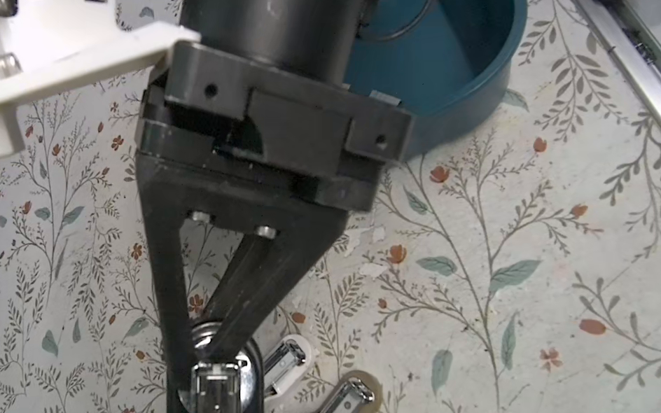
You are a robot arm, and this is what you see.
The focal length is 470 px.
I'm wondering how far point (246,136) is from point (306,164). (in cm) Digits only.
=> 1.7
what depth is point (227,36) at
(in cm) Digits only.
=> 13.5
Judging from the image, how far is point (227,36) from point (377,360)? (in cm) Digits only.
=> 23.5
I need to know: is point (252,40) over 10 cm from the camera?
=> yes
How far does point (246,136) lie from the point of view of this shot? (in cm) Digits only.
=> 12.5
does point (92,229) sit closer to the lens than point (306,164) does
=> no
